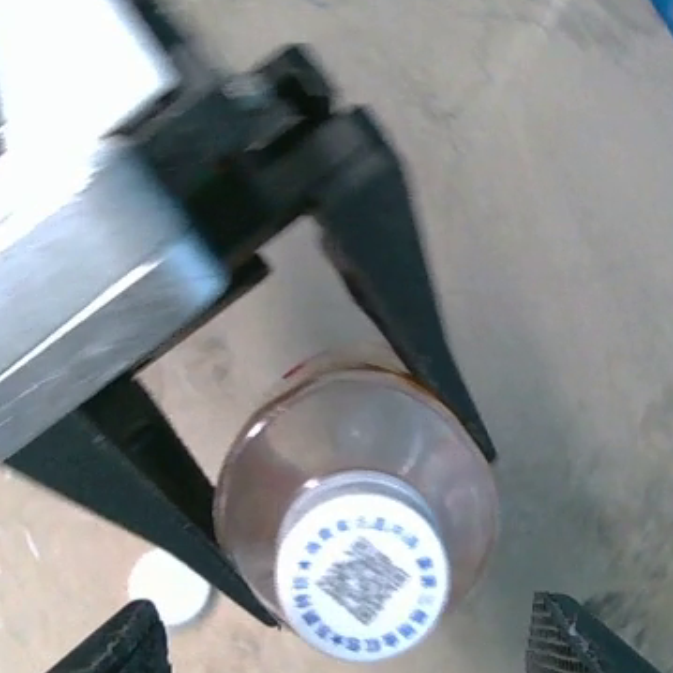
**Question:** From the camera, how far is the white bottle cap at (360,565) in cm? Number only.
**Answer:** 12.2

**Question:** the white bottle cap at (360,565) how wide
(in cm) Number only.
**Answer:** 2.8

